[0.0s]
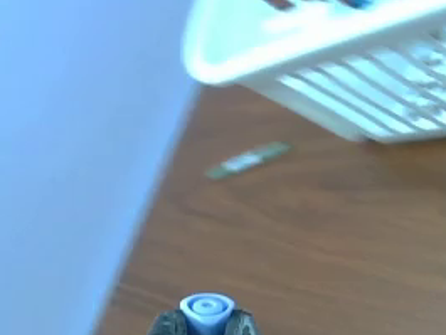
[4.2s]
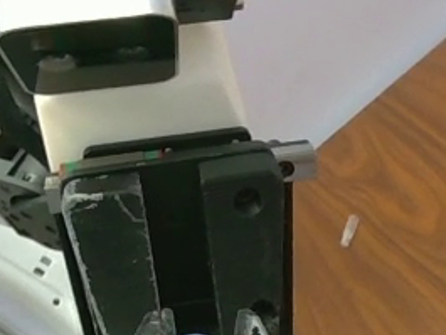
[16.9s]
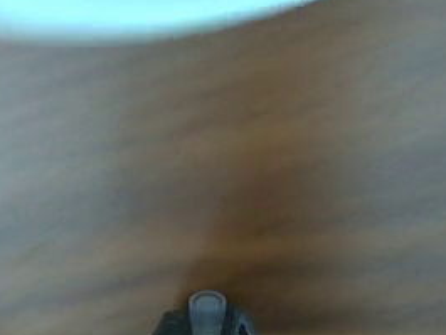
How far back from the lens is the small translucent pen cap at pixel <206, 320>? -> 0.143 m
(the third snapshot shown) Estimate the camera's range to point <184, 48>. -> 0.129 m
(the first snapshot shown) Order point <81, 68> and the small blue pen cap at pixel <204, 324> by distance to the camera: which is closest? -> The small blue pen cap at pixel <204, 324>
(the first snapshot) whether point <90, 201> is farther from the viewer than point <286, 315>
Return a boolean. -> True
